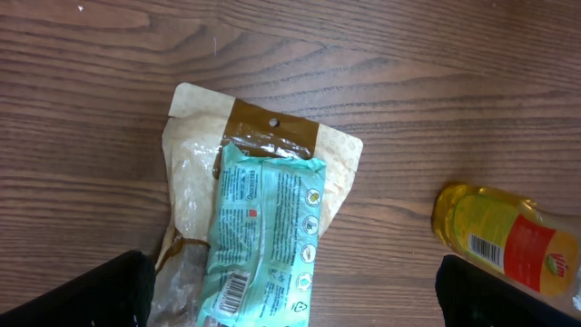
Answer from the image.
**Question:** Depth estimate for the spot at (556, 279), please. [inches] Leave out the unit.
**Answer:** 7.5

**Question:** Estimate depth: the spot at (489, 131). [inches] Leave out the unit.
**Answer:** 10.6

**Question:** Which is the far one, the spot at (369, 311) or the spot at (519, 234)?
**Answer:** spot at (369, 311)

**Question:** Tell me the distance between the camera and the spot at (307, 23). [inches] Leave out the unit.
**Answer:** 9.0

